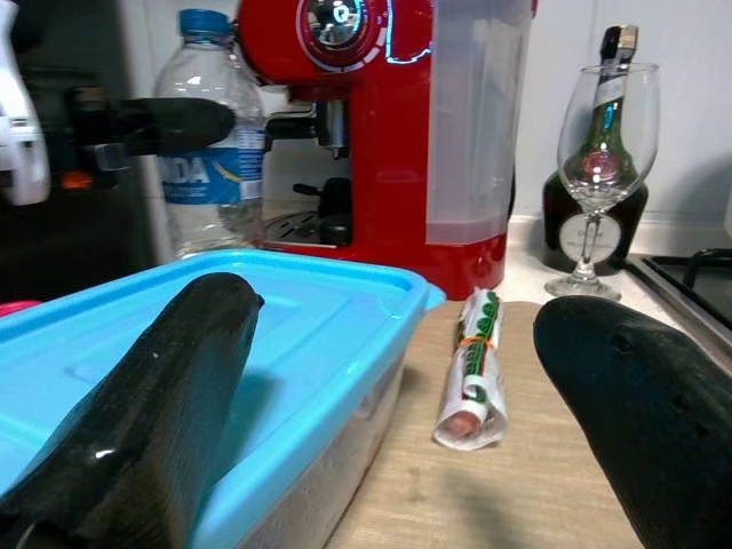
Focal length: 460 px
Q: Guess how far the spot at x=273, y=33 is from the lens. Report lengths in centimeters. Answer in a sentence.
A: The camera is separated from the spot at x=273, y=33 by 37.0 centimeters.
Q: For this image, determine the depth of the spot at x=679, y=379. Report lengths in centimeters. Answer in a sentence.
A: Relative to the camera, the spot at x=679, y=379 sits at a depth of 6.4 centimeters.
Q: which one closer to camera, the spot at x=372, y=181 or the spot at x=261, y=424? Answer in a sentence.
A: For the spot at x=372, y=181 versus the spot at x=261, y=424, closer to the camera is the spot at x=261, y=424.
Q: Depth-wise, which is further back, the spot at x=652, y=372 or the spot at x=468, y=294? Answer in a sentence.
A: Of the spot at x=652, y=372 and the spot at x=468, y=294, the one sitting further away is the spot at x=468, y=294.
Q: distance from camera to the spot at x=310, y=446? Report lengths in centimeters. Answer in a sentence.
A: The camera sees the spot at x=310, y=446 at a depth of 10.3 centimeters.
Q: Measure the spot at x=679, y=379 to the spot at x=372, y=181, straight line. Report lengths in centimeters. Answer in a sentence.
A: distance from the spot at x=679, y=379 to the spot at x=372, y=181 is roughly 33.7 centimeters
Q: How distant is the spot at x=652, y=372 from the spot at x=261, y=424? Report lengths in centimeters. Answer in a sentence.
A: Measured in 3D, the distance from the spot at x=261, y=424 to the spot at x=652, y=372 is 8.1 centimeters.
